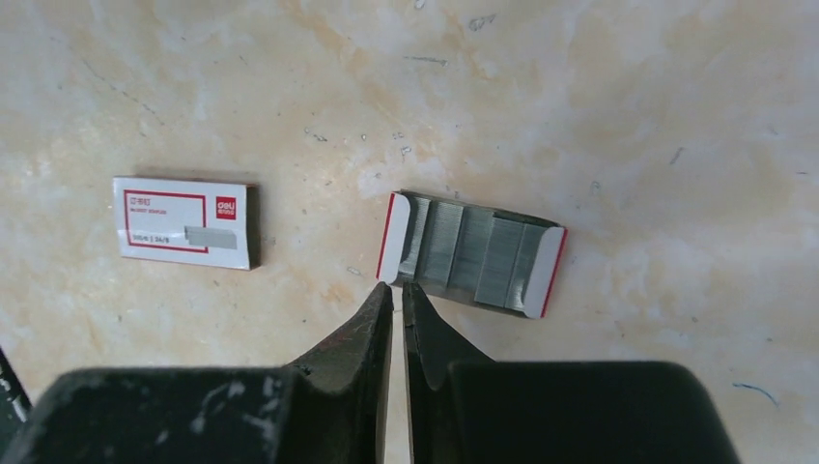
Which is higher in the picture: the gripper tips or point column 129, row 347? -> the gripper tips
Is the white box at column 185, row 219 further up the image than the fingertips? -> yes
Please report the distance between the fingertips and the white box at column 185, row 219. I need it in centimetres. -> 11
